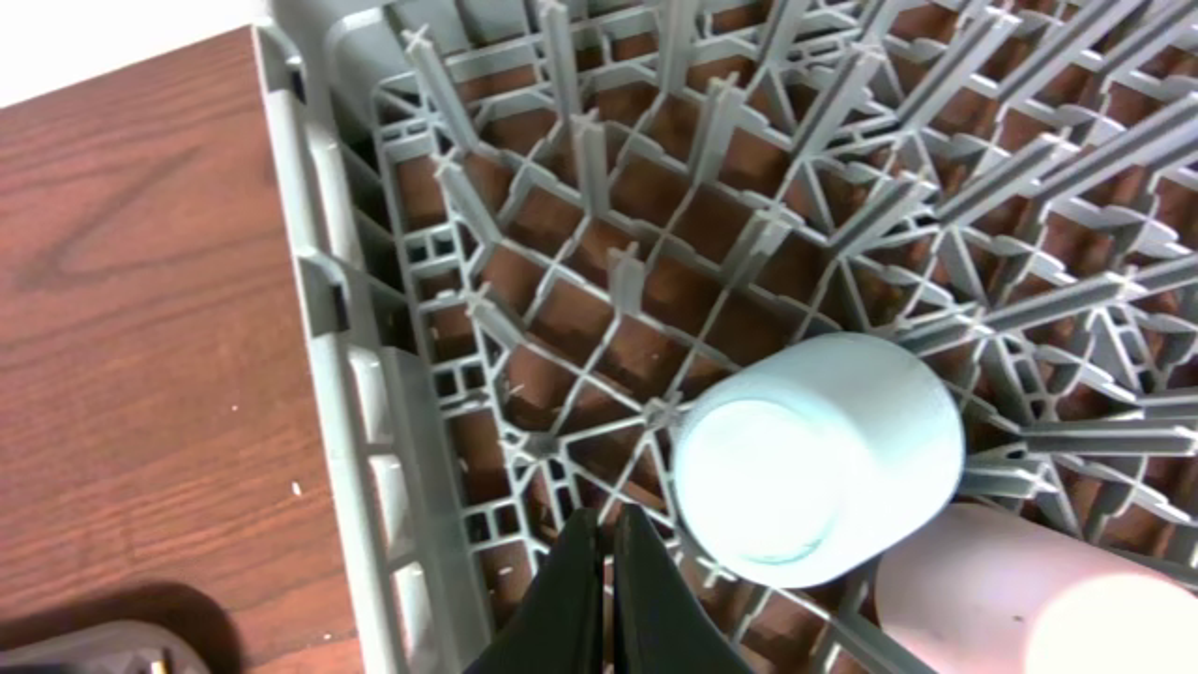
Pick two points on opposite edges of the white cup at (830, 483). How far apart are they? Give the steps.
Physical span ≈ 6.0 cm
Edges: (762, 361), (871, 556)
Apparent span = √((871 - 762)² + (556 - 361)²) = 223 px
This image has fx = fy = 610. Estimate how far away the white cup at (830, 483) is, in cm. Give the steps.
Depth = focal length × physical span / apparent span = 610 × 6.0 / 223 = 16.4 cm
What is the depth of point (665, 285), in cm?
29.9
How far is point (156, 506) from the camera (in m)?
0.294
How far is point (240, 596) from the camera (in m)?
0.285
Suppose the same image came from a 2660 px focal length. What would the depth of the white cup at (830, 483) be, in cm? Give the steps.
Depth = focal length × physical span / apparent span = 2660 × 6.0 / 223 = 71.6 cm
